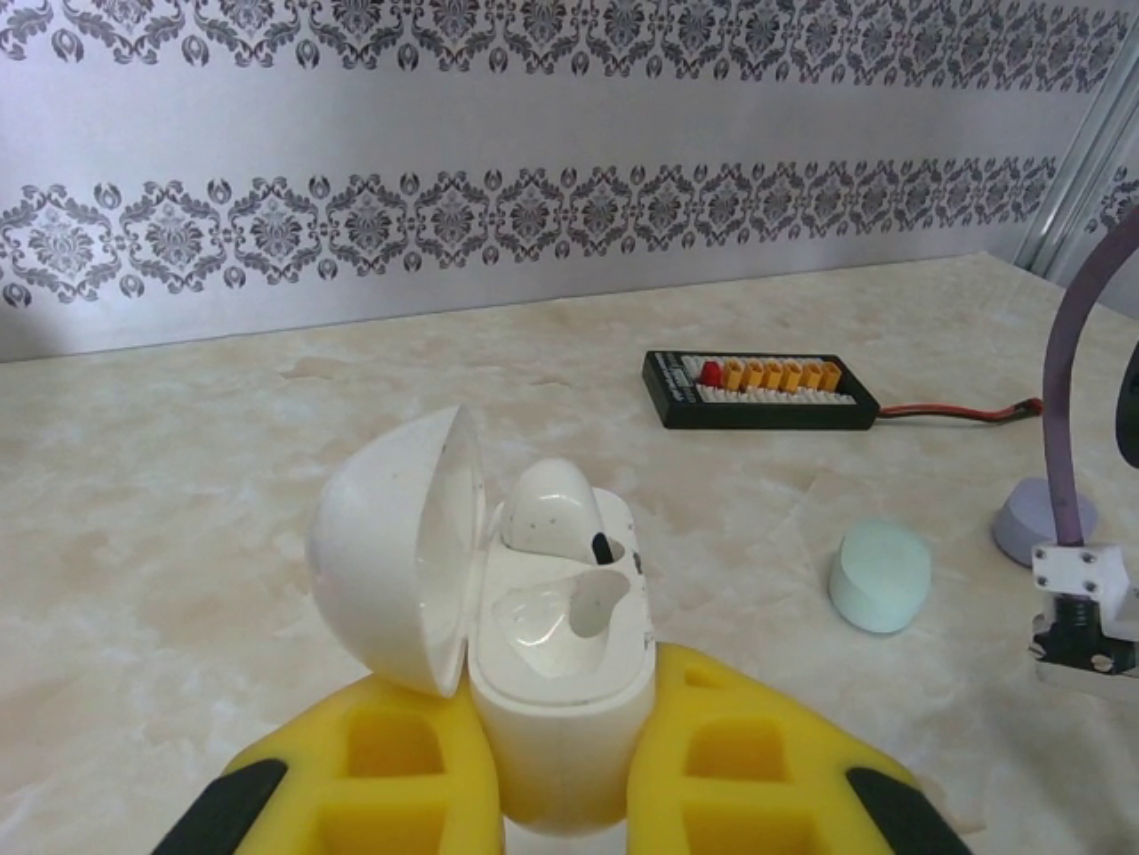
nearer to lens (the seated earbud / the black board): The seated earbud.
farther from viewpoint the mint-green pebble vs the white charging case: The mint-green pebble.
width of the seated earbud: 12 mm.
